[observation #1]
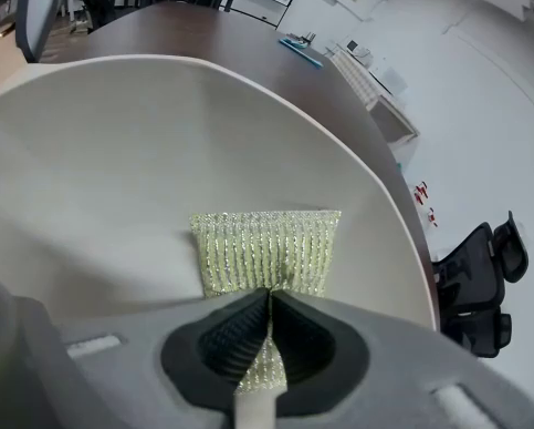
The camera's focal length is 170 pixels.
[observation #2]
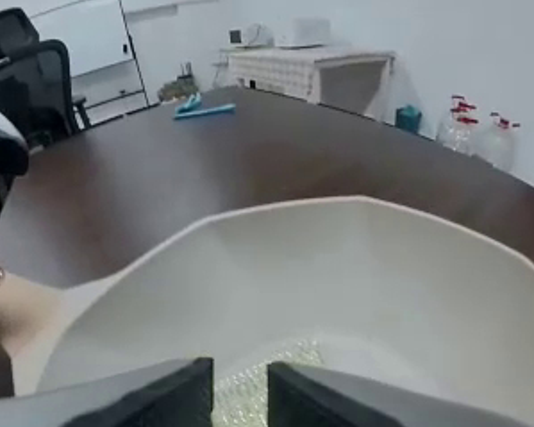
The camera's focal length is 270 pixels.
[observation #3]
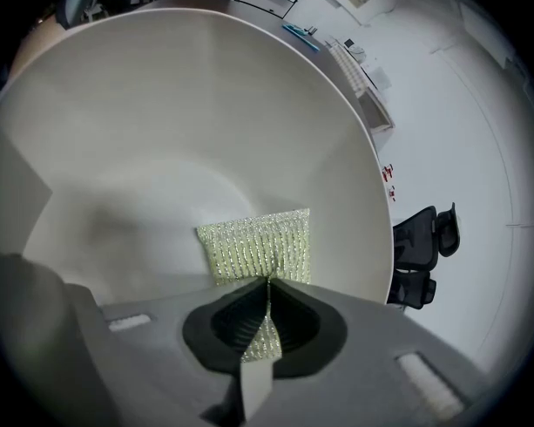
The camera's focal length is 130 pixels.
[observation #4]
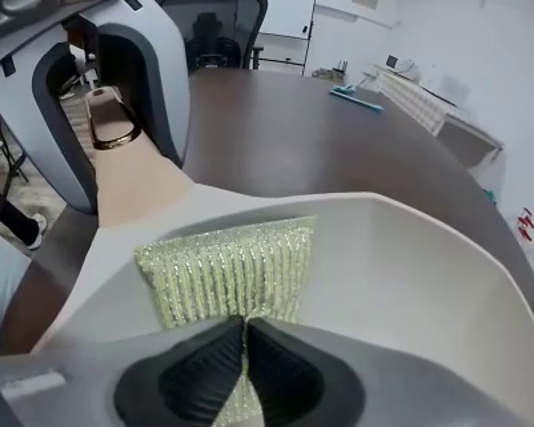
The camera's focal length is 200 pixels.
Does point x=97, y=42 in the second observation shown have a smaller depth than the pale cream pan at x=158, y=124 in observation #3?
no
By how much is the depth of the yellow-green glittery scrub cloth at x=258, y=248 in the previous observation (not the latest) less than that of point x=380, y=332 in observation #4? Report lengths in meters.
0.031
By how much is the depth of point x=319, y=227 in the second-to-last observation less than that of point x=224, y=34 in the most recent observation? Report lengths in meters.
0.706
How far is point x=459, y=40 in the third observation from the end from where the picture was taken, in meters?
1.719
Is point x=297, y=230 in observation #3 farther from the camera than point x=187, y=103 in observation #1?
yes
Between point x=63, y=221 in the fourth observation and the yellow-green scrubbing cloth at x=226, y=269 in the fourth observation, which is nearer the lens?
yellow-green scrubbing cloth at x=226, y=269 in the fourth observation
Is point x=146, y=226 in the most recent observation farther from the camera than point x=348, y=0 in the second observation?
no
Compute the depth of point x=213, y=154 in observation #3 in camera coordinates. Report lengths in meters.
0.104
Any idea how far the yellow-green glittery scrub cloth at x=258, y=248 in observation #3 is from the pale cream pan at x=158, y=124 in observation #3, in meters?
0.131
